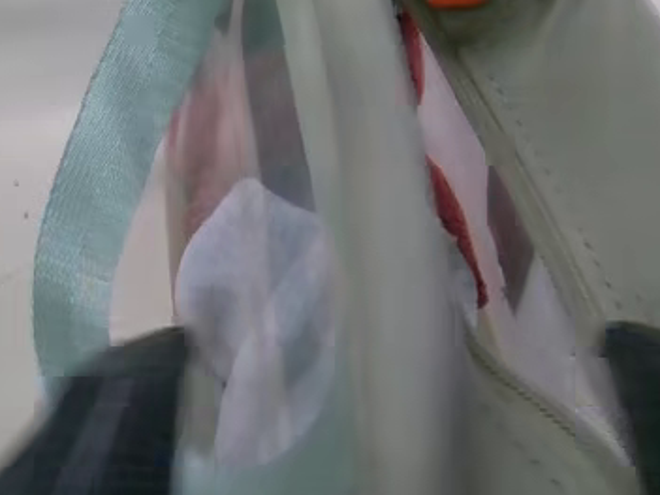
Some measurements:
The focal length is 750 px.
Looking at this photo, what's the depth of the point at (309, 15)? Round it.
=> about 11cm
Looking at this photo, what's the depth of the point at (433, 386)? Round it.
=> about 8cm
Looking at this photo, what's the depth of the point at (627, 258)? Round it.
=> about 11cm
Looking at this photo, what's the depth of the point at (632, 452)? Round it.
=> about 9cm
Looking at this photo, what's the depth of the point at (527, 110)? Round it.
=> about 13cm
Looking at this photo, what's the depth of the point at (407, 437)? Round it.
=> about 8cm
